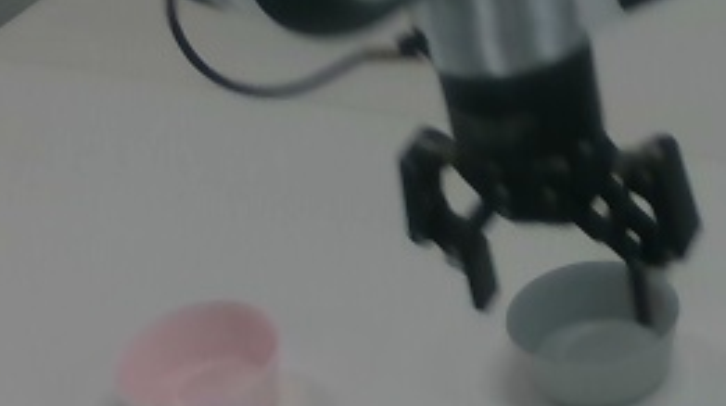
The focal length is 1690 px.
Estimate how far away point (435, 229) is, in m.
0.875
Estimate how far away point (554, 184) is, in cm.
81.4
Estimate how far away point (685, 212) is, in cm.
82.6
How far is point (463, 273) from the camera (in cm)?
88.8
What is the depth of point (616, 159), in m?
0.807
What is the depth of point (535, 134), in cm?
77.9
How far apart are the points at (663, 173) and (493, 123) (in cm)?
8.6
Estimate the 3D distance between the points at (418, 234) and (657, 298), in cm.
12.8
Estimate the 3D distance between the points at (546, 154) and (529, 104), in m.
0.029
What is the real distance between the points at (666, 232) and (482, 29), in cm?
14.5
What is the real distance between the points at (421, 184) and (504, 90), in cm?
10.5
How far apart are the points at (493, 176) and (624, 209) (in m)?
0.067
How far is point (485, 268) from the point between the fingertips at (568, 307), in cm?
4.9
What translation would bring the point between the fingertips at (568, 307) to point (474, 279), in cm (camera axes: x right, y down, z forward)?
-4.9, -1.5, -0.3
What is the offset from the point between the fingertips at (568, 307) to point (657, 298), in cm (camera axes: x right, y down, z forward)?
4.3, -0.6, -3.6
